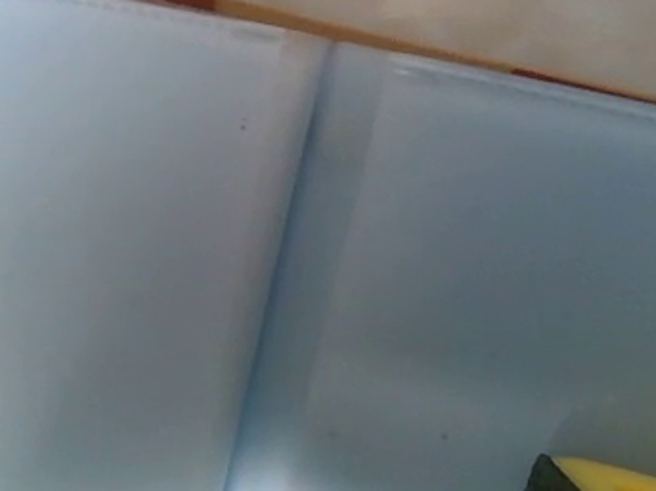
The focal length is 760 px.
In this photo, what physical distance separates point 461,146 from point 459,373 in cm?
3.1

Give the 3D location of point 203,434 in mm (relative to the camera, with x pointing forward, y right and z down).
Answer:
(113, -19, 29)

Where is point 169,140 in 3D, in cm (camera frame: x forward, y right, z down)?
(10.1, -2.2, -1.4)

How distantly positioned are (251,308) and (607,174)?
5.1 cm

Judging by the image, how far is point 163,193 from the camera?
103 millimetres

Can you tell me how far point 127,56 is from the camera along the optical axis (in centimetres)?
9.7

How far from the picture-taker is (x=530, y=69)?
102 mm

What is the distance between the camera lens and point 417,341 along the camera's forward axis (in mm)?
106

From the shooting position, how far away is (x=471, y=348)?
0.342 ft

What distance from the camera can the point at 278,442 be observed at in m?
0.113

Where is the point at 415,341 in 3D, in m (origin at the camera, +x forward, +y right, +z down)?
(0.106, 0.012, 0.013)

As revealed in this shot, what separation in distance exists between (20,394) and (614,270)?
0.276 ft

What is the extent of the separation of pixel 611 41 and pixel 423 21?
24mm

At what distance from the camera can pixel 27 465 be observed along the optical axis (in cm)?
11.0

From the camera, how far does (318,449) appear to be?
111 mm

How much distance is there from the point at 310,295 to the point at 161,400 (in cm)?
2.7

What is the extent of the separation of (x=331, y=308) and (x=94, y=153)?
40mm

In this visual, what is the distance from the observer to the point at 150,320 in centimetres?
10.8
